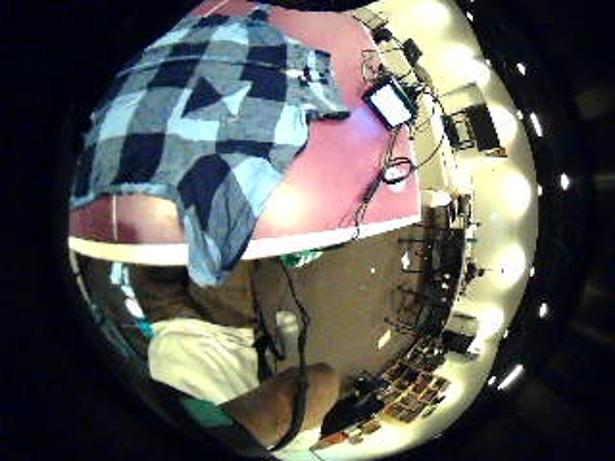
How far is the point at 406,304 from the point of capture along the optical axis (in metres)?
1.64

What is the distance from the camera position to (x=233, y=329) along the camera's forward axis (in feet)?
1.00

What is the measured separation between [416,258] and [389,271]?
71.4 cm

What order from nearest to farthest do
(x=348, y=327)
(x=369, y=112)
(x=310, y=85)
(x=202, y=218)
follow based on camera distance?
(x=202, y=218) → (x=310, y=85) → (x=369, y=112) → (x=348, y=327)

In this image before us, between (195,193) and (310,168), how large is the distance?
0.17 m

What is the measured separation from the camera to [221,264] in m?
0.16

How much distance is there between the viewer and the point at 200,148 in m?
0.15

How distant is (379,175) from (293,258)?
0.67 m

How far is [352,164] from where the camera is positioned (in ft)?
0.94

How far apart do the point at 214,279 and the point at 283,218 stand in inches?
4.97

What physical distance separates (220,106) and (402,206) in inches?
18.54

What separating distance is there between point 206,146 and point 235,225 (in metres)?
0.11

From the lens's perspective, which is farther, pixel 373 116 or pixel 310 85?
pixel 373 116

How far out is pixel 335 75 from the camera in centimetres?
28.6

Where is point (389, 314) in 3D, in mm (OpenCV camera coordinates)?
(952, 1263, 1422)

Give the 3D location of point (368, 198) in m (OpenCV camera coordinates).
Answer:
(0.116, -0.023, 0.287)

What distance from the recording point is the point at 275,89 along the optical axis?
0.20 meters

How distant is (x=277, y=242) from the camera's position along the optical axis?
207 mm

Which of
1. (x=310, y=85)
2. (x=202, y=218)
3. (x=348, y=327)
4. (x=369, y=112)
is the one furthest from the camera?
(x=348, y=327)

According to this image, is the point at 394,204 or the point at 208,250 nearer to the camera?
the point at 208,250

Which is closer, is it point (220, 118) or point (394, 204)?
point (220, 118)

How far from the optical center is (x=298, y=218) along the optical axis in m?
0.23

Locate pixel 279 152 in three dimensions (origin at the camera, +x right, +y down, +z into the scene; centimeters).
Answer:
(-4.5, -8.3, 20.4)
